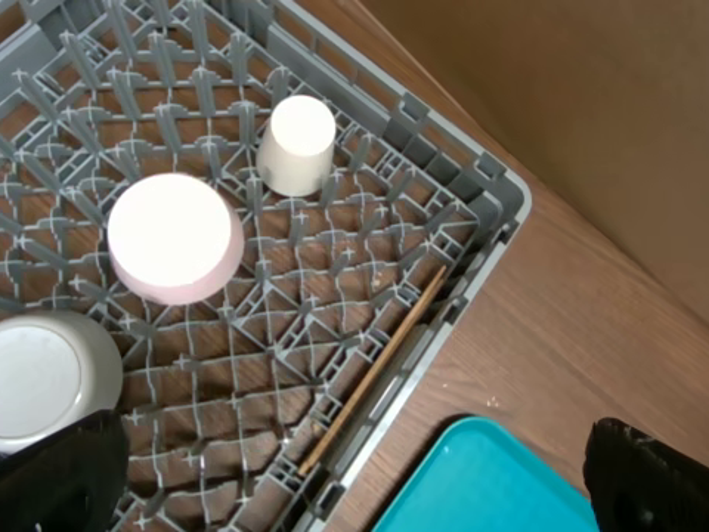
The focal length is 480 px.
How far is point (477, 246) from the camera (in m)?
0.52
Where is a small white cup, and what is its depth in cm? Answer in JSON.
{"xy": [296, 148], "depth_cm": 41.8}
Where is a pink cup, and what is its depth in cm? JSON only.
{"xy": [175, 226], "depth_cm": 40.1}
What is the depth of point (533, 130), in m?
0.55
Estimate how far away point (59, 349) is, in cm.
35.9
